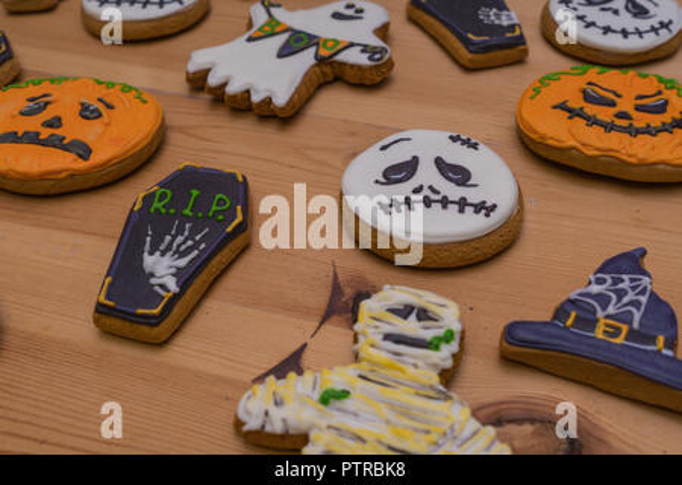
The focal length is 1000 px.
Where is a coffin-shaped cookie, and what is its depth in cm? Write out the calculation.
Position in the image: (173, 252)
Endpoints: (114, 332), (229, 172)
Span in pixels = √((229 − 114)² + (332 − 172)²) = 197 px
Actual span ≈ 6.7 cm
Distance = focal length × actual span ÷ span in pixels = 1000 × 6.7 ÷ 197 = 34.0 cm
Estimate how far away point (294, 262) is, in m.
0.350
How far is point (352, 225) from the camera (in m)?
0.350
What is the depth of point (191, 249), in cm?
33.6
